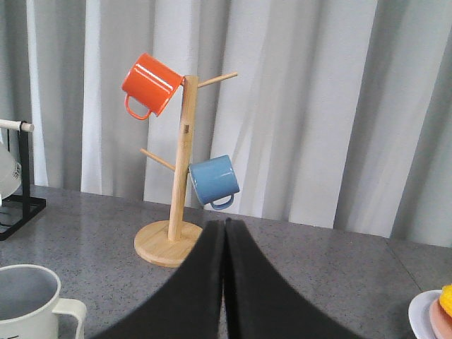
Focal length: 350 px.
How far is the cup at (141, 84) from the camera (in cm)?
50.3
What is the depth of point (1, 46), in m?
0.685
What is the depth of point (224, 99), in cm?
67.4
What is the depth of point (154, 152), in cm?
75.0
